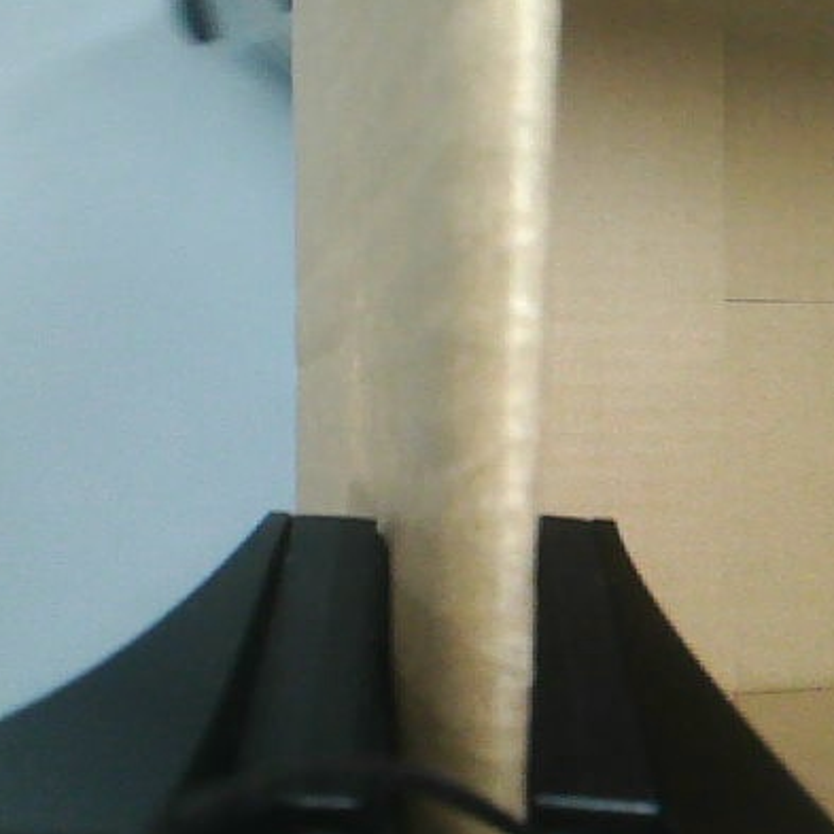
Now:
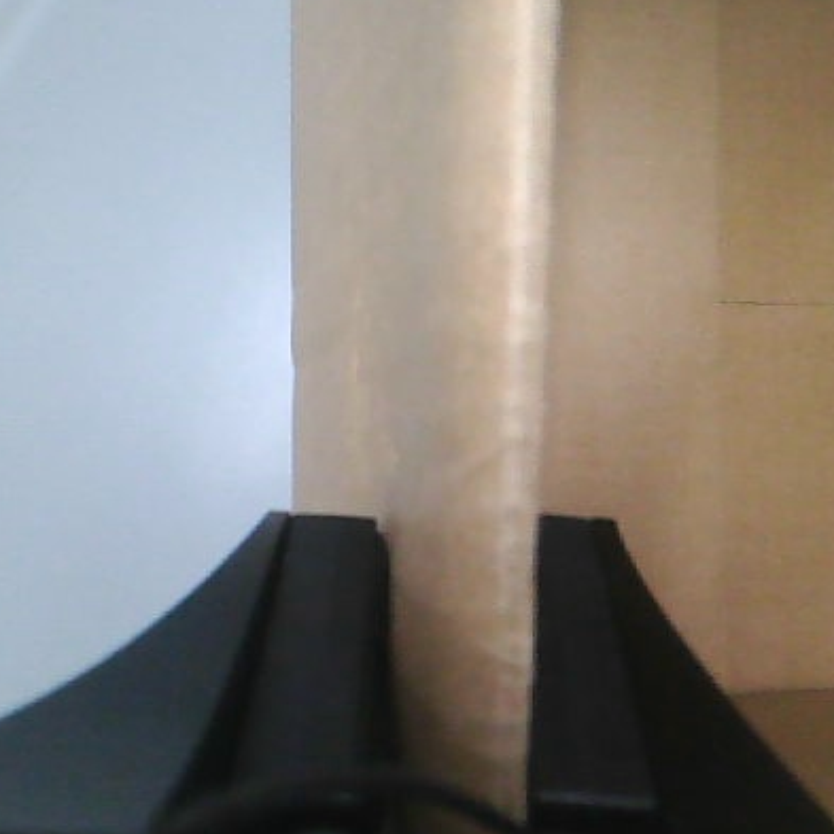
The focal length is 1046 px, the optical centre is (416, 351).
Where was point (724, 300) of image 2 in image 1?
[731, 300]
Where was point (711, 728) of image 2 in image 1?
on the gripper
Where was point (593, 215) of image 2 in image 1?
[598, 214]
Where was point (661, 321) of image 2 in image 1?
[667, 321]
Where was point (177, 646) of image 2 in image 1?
on the gripper
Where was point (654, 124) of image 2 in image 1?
[661, 122]
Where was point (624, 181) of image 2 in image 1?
[631, 180]
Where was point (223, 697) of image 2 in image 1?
on the gripper
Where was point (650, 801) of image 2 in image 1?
on the gripper
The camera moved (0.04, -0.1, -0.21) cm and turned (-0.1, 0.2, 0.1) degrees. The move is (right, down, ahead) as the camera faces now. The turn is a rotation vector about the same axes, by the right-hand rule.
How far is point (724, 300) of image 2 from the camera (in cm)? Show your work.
In image 1: (731, 300)
Lens distortion: small
With the camera's turn undone = (731, 300) rotated by (0.1, -0.2, -0.1) degrees = (727, 298)
Parallax in x = 727 - 724 = 3 px, too small to triangulate
Depth ≈ 36.1 cm
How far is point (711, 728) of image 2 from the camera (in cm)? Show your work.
In image 1: it moves with the camera, so can't triangulate
Depth ≈ 8.2 cm
